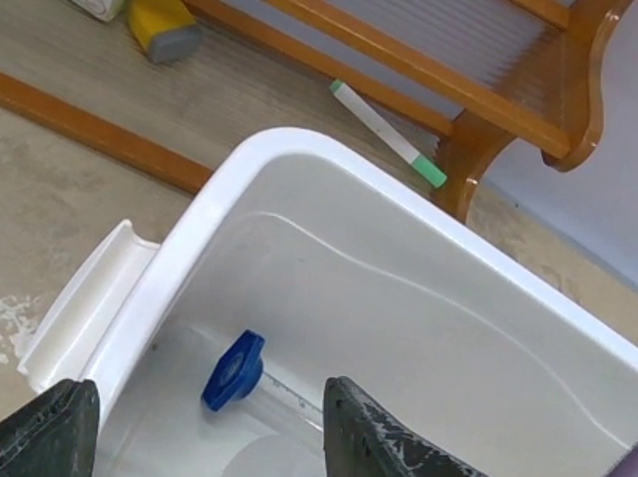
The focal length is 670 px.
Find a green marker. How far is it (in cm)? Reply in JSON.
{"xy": [350, 98], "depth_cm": 55.0}
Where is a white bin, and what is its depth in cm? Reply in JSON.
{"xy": [313, 257], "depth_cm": 34.9}
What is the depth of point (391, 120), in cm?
58.1
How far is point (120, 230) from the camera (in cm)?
28.0
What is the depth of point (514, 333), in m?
0.335
